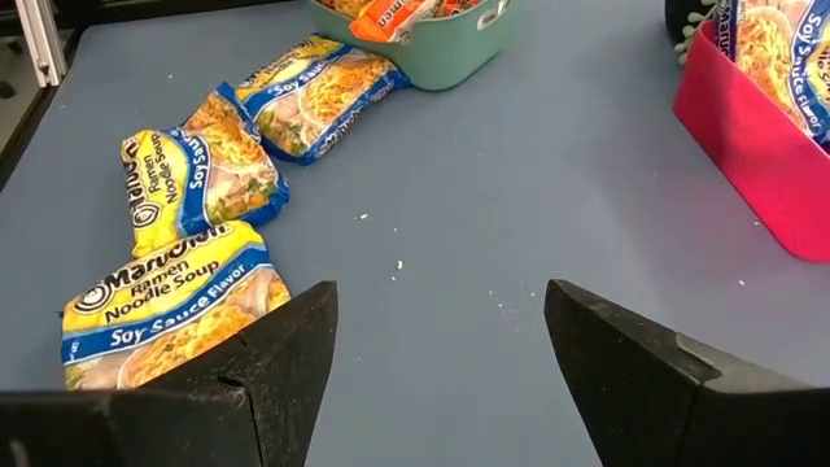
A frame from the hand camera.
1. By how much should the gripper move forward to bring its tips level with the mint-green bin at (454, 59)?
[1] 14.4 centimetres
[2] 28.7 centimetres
2
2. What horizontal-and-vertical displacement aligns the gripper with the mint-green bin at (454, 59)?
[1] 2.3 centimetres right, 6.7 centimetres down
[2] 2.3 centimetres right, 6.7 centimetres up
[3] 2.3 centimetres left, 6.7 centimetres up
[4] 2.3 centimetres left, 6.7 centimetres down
2
